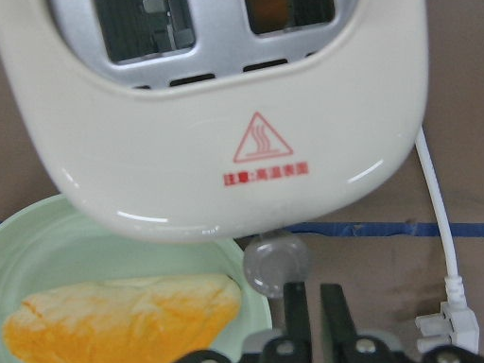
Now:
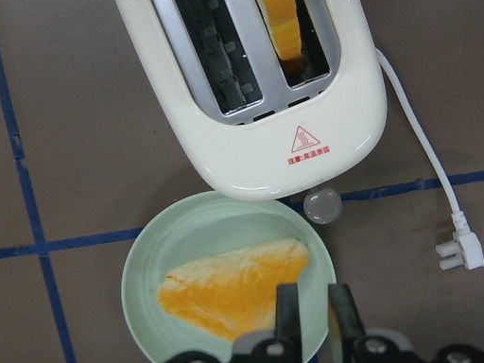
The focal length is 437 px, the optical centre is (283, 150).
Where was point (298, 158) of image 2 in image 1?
[244, 176]
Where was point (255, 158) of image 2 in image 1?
[160, 159]
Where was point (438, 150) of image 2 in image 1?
[443, 187]
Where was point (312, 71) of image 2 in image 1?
[299, 13]
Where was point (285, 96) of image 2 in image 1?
[240, 50]
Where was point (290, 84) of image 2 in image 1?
[255, 29]
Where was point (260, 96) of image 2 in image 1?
[192, 41]
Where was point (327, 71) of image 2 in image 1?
[330, 16]
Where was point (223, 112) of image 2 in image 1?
[112, 57]
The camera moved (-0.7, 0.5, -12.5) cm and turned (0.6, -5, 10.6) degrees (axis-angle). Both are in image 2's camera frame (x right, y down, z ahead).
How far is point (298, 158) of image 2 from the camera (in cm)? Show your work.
Same point in image 1: (244, 176)
Lens distortion: small
Corrected for the turn = (244, 176) rotated by (-0.6, 5, -10.6) degrees = (288, 184)
Shift in y = 184 - 158 = 26 px
Pixels from centre = 184 - 150 = 34 px
Depth = (focal length · move down - pixels from centre · move ahead) / shift = (437 · 0.5 - 34 · (-12.5)) / 26 = (218.5 - (-425)) / 26 = 643.5 / 26 = 24.8 cm
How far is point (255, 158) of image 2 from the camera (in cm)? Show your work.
Same point in image 1: (160, 159)
Lens distortion: small
Corrected for the turn = (160, 159) rotated by (-0.6, 5, -10.6) degrees = (204, 182)
Shift in x = 204 - 255 = -51 px
Pixels from centre = 204 - 283 = -79 px
Depth = (focal length · move right - pixels from centre · move ahead) / shift = (437 · (-0.7) - (-79) · (-12.5)) / (-51) = (-305.9 - 987.5) / (-51) = -1293.4 / (-51) = 25.4 cm
